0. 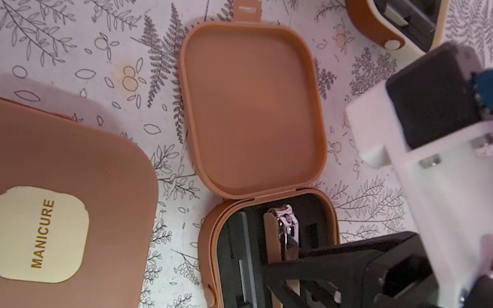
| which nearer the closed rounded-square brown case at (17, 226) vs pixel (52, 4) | The closed rounded-square brown case at (17, 226) |
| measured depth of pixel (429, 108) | 13.2 cm |
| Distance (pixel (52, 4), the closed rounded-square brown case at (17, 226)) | 10.8 cm |
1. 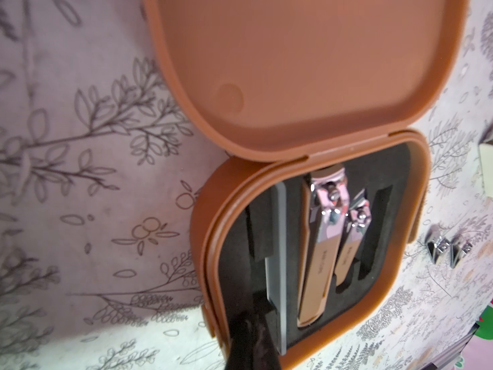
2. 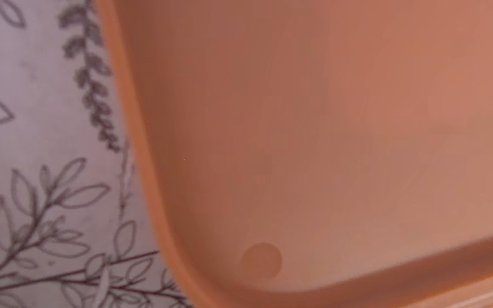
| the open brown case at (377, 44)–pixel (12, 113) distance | 5.8 cm |
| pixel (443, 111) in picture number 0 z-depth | 13.0 cm |
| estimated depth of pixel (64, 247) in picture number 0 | 14.3 cm |
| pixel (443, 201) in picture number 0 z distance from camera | 13.3 cm |
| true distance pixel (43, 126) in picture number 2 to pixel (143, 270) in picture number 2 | 2.9 cm |
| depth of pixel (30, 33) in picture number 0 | 16.5 cm |
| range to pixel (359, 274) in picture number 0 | 14.7 cm |
